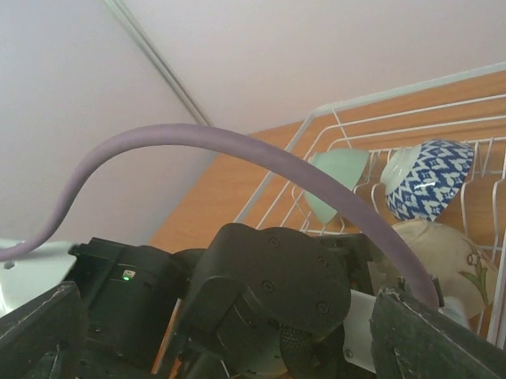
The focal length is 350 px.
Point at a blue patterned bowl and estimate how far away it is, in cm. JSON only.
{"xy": [423, 175], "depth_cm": 35.6}
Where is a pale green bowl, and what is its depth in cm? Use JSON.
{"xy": [342, 163], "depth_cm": 45.2}
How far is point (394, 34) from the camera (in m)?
0.61
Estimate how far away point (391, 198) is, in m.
0.39
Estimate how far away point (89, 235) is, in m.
0.84
